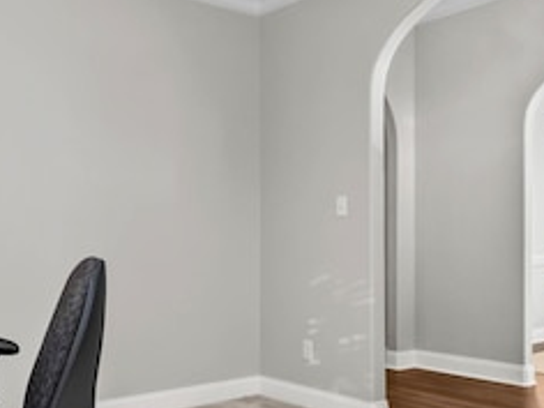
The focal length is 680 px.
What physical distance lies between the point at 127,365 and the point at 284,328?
3.38 feet

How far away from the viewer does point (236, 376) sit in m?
4.36

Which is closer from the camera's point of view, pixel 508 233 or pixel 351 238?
pixel 351 238

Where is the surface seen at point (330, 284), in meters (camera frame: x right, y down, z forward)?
(0.34, 0.49, 4.06)

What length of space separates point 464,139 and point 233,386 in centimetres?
253

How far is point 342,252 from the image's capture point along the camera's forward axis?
400cm

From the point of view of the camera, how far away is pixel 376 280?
3887 millimetres

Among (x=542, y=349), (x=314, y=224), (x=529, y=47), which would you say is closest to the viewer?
(x=314, y=224)

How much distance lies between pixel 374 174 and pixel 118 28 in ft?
5.50

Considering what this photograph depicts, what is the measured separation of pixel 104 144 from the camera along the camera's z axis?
12.6ft

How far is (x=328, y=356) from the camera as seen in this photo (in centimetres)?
404

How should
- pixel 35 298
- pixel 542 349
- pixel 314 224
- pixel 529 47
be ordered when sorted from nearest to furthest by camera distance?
1. pixel 35 298
2. pixel 314 224
3. pixel 529 47
4. pixel 542 349

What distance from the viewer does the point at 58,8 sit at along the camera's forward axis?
3.69m

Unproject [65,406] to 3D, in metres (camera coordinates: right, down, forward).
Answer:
(-0.45, 0.45, 1.46)

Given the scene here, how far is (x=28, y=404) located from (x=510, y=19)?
457 centimetres

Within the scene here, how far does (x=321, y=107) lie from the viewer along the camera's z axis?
4184 mm

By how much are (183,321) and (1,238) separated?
1.21 m

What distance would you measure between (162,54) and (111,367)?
1860 millimetres

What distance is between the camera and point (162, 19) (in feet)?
13.6

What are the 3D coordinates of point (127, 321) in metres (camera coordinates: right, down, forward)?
(-0.83, 0.68, 3.85)

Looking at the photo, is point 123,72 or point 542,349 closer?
point 123,72

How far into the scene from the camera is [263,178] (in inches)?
179

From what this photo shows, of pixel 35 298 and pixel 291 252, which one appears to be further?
pixel 291 252
